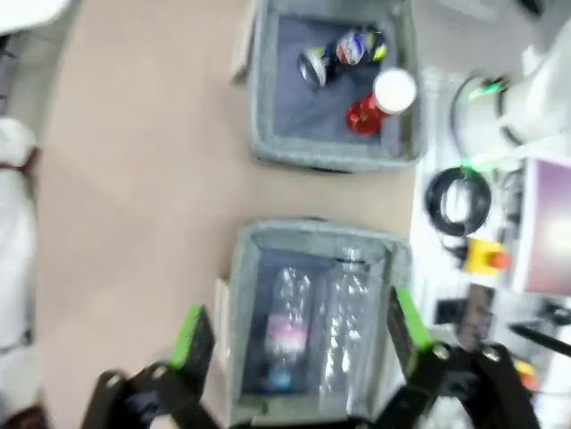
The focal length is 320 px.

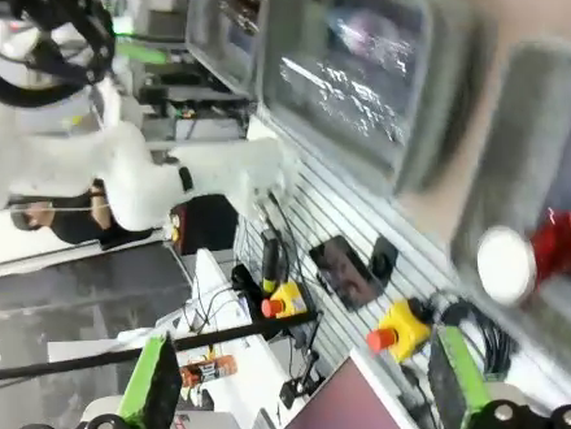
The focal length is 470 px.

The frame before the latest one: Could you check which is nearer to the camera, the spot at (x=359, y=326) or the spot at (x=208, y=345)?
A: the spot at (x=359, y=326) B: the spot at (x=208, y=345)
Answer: B
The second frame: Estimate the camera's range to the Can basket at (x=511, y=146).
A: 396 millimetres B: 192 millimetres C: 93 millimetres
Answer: A
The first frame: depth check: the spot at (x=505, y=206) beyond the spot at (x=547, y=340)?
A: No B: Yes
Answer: B
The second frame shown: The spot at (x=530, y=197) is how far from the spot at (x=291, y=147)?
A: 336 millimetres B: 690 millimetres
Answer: B
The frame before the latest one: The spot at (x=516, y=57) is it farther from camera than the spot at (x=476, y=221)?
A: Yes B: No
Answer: A
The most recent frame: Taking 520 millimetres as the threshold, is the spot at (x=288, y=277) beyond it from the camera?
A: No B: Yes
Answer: B
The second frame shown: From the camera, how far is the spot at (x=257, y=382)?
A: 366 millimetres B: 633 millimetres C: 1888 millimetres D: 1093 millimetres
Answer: D
